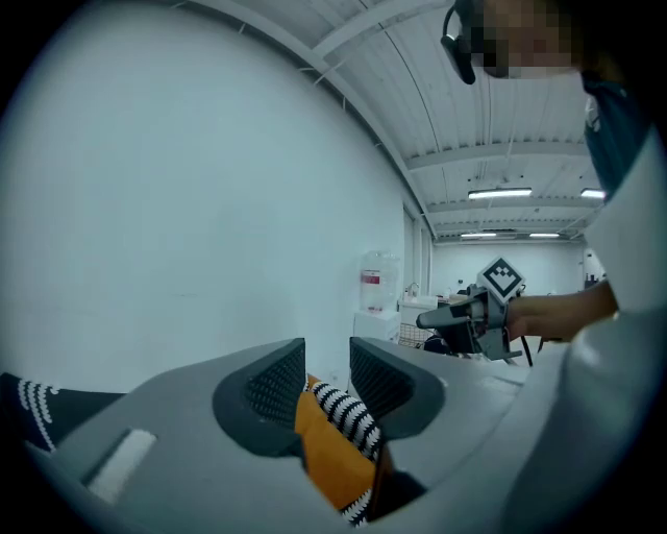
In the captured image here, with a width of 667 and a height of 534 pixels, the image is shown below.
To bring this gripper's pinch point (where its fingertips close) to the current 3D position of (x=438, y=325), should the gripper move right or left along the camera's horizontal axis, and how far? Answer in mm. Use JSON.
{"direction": "right", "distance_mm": 174}

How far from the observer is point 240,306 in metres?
0.59

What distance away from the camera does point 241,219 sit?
23.65 inches

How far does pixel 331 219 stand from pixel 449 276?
6.55 metres

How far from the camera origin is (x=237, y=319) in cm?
58.0

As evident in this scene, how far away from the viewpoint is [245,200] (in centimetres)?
60.9

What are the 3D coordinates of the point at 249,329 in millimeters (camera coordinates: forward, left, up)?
(619, 355, -277)

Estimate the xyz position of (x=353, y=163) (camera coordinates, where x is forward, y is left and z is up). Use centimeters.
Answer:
(128.5, -21.2, 94.1)

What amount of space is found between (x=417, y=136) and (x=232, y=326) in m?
2.70

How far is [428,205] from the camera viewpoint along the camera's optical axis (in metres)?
3.67

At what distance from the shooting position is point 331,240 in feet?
3.41

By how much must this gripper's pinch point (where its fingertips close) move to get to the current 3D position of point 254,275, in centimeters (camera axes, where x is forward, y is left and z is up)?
(53.8, 33.9, 1.0)

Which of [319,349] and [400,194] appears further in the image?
[400,194]

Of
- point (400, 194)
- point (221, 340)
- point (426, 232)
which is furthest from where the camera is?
point (426, 232)

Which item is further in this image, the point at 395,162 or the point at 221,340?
the point at 395,162

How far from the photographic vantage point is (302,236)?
2.803 feet

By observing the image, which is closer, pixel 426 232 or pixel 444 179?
pixel 444 179

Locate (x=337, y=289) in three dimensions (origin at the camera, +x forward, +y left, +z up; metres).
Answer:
(1.075, -0.044, -0.162)

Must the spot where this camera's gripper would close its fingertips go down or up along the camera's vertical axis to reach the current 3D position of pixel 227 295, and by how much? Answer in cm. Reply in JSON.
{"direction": "down", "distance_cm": 6.5}

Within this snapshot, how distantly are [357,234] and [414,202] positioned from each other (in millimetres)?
2842

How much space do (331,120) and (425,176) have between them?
7.653 feet

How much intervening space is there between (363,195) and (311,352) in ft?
4.45

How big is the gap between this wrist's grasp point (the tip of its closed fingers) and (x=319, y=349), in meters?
0.96

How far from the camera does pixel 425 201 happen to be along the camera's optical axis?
3.50 metres

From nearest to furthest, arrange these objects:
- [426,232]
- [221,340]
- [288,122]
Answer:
1. [221,340]
2. [288,122]
3. [426,232]

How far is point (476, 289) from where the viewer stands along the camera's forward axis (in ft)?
0.79

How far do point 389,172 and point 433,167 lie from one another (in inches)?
27.72
